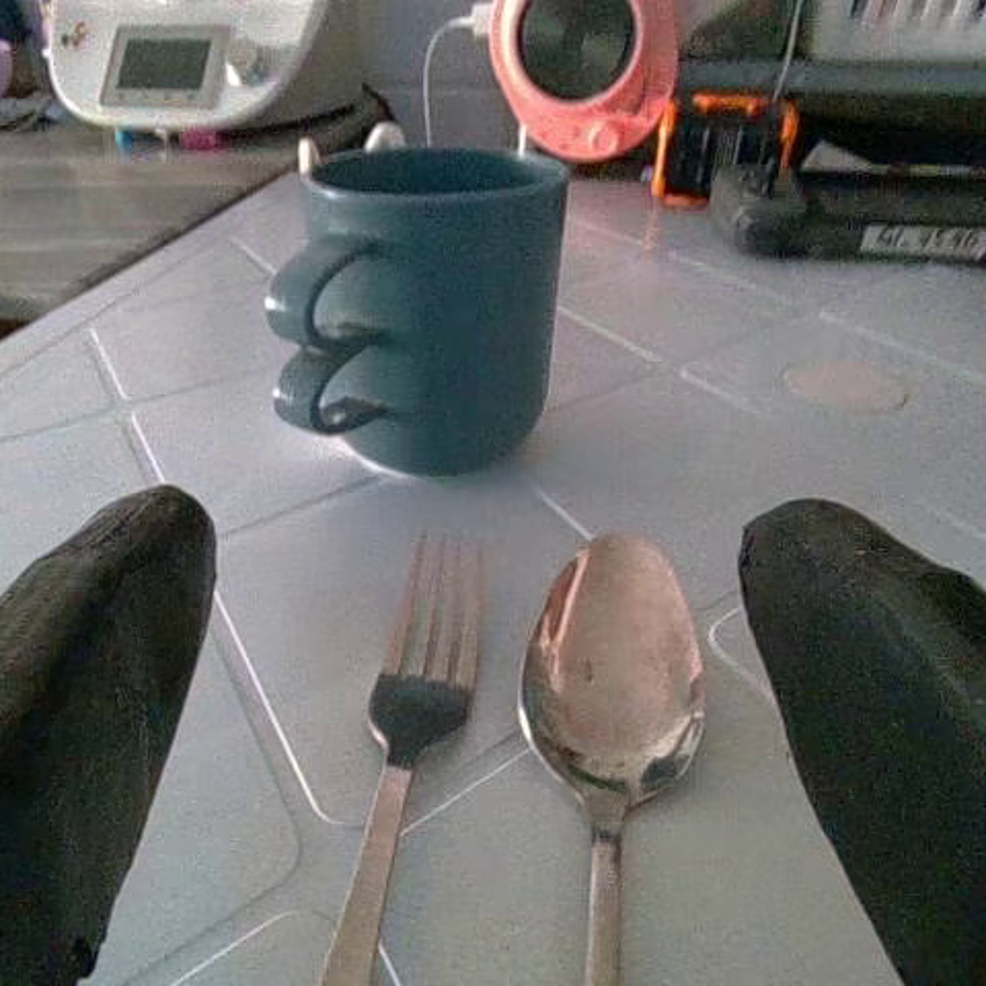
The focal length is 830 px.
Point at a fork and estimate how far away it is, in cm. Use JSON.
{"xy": [422, 693], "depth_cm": 18.8}
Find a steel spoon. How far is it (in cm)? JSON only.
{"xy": [613, 668], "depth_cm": 17.9}
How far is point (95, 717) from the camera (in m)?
0.069
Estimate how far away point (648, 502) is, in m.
0.258
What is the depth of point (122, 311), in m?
0.404
